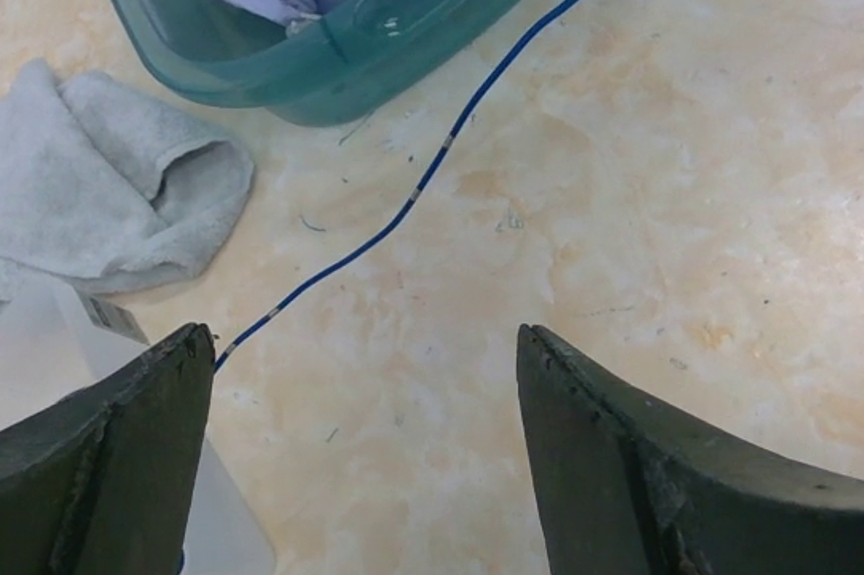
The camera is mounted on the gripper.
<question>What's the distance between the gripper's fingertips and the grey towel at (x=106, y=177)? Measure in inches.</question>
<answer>10.6</answer>
